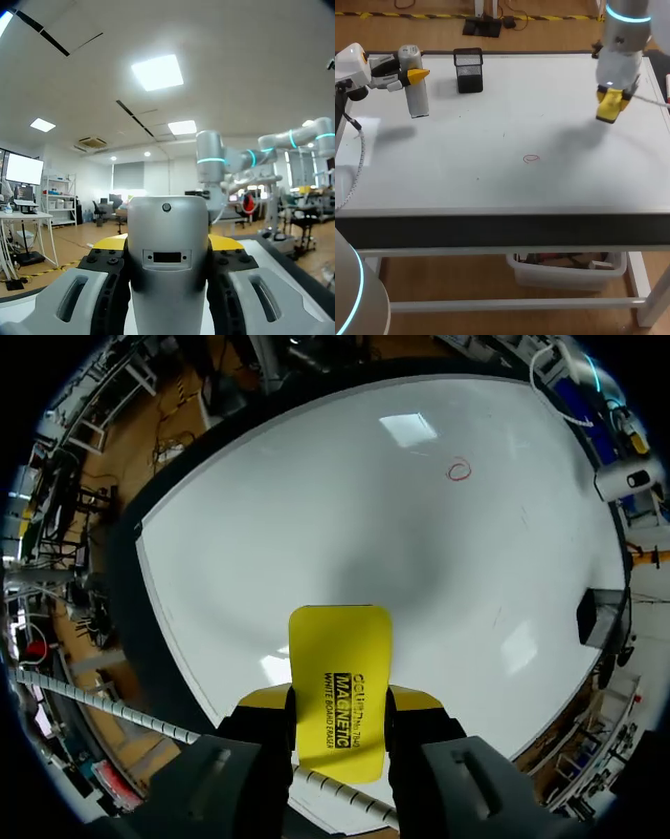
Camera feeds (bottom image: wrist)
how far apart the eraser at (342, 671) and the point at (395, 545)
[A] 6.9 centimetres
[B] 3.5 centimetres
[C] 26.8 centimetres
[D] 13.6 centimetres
D
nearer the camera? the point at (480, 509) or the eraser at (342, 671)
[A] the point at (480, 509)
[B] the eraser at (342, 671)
B
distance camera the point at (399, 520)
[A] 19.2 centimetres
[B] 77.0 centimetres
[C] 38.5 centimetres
A
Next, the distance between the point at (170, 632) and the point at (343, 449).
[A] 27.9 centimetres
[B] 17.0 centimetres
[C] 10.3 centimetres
A
